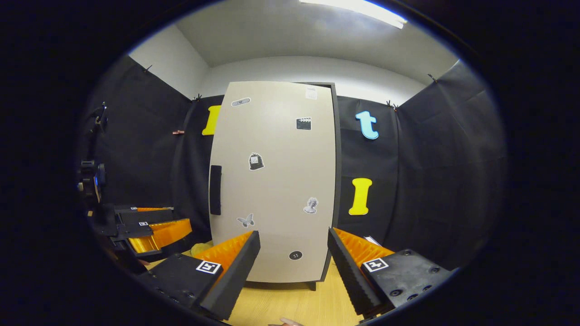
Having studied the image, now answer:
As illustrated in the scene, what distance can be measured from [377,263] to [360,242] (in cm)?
4.4

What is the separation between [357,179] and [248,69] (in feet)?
5.969

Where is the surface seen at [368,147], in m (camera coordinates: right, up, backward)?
(0.655, 0.180, -1.102)

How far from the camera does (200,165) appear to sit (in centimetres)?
105.6

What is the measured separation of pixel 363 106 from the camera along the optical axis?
45.71 inches

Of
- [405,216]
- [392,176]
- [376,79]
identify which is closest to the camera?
[405,216]

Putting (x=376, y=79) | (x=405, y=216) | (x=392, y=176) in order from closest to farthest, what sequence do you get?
1. (x=405, y=216)
2. (x=392, y=176)
3. (x=376, y=79)

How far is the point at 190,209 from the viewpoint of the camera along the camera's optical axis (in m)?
1.005

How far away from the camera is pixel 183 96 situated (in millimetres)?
975

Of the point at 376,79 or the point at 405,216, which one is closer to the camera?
the point at 405,216

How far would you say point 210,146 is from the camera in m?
1.079

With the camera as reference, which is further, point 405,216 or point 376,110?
point 376,110

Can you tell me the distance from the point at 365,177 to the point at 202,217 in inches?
56.08

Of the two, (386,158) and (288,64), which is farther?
(288,64)

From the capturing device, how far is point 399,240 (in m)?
0.657

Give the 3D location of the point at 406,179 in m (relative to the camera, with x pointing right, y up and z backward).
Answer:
(0.827, -0.105, -0.795)

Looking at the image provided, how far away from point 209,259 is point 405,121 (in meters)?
1.331

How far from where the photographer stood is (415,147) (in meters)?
0.728

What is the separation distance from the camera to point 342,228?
1034 mm

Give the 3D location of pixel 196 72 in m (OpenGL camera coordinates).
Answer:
(-1.158, 1.314, -1.134)

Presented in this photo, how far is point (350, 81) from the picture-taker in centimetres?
125.6

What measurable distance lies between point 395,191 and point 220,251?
1211 mm

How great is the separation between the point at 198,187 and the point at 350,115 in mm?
1502
